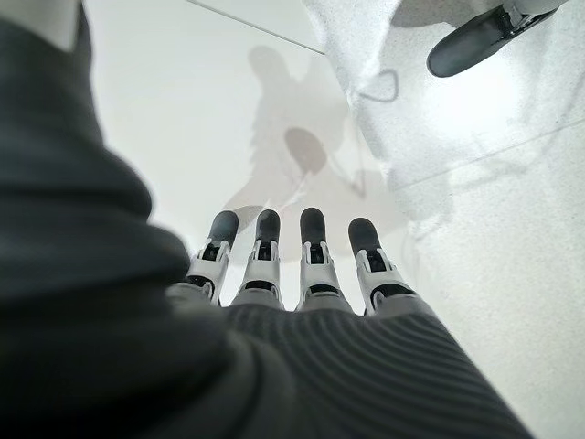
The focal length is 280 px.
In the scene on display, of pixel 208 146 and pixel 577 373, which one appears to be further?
pixel 577 373

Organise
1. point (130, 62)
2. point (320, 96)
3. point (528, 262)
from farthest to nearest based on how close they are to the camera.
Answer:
point (528, 262)
point (320, 96)
point (130, 62)

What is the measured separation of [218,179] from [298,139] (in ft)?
0.441

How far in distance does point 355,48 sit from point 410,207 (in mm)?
324

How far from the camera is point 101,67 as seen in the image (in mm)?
120

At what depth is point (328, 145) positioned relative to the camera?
33.6 cm

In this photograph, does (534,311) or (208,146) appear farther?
(534,311)

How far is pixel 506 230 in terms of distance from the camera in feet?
1.737

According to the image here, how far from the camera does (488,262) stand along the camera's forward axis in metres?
0.556

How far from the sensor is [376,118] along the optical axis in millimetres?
559

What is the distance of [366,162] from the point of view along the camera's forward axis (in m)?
0.475

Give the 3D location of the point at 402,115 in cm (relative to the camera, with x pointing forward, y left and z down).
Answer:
(53.9, -24.0, -16.1)

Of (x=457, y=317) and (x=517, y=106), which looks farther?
(x=457, y=317)

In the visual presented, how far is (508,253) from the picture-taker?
1.768ft

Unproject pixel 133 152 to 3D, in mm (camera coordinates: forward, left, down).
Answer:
(117, 56, -20)

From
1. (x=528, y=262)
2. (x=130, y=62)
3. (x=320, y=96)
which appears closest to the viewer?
(x=130, y=62)

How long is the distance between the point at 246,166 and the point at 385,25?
48.4 cm

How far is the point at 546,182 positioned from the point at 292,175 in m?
0.505

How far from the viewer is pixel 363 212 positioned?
0.353m

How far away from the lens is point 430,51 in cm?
49.3

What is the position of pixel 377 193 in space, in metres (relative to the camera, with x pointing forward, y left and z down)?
(0.453, -0.164, -0.014)

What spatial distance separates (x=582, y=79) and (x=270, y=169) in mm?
539
